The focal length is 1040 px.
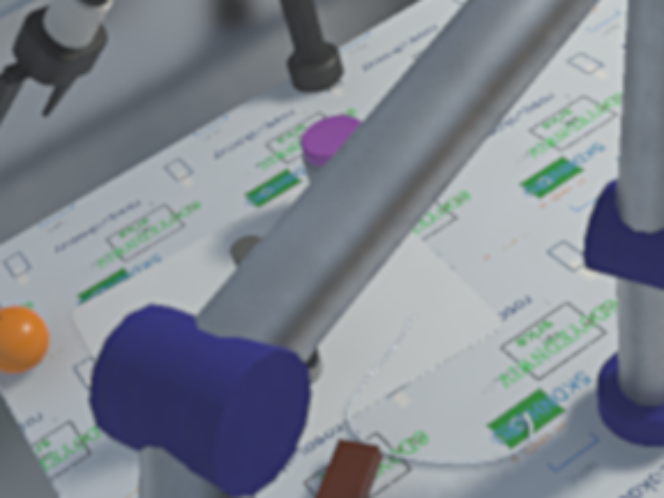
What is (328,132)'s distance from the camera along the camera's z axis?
108.0 centimetres

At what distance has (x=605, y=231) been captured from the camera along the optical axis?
722 millimetres

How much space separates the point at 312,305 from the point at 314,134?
640 millimetres

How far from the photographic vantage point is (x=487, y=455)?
0.872 meters

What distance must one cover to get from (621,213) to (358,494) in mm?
314

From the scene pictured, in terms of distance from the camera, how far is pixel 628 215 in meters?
0.710

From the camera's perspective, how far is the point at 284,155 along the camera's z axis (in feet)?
4.044

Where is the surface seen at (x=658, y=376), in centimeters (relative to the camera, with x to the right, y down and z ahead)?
(25.3, 9.9, 80.3)

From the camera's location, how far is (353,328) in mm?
1009

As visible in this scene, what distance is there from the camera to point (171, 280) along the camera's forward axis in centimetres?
112.0

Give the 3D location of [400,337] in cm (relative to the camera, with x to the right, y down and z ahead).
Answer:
(6.5, 8.4, 98.3)

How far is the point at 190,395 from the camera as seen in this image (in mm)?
427

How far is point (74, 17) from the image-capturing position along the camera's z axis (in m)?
0.901

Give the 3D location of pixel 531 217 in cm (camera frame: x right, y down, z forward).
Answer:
(20.2, -3.1, 106.5)
